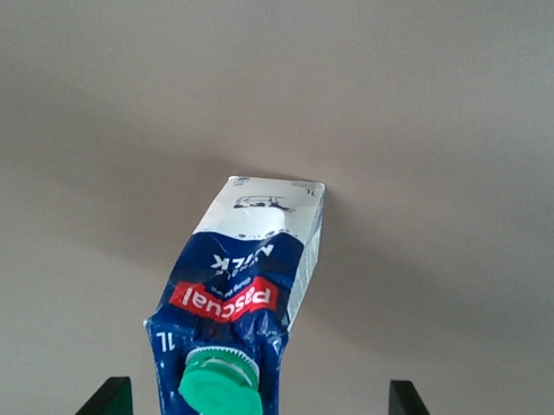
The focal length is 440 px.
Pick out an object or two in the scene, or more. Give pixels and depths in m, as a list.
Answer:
- green cap (222, 387): 0.165 m

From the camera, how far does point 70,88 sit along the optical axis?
13.15 inches

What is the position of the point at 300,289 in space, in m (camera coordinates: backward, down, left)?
(-0.242, 0.046, -0.013)

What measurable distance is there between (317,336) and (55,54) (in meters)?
0.31

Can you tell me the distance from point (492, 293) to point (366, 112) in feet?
0.60

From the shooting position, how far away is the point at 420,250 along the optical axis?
34.3cm

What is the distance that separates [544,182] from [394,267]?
127mm

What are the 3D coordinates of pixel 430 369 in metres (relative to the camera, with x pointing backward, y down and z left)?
(-0.386, 0.148, -0.141)

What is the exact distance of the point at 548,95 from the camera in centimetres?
28.8

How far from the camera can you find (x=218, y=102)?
0.32 m

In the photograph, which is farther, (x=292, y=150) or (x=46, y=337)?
(x=46, y=337)

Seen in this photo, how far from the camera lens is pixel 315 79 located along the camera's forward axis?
12.06 inches

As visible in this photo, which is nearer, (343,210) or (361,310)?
(343,210)

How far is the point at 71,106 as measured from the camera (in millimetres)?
339

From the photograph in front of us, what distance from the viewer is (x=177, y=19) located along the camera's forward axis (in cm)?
30.5

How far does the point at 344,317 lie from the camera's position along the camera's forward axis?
37.7cm

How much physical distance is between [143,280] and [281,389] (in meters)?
0.17

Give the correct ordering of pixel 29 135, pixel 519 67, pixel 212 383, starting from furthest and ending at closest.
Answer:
pixel 29 135, pixel 519 67, pixel 212 383
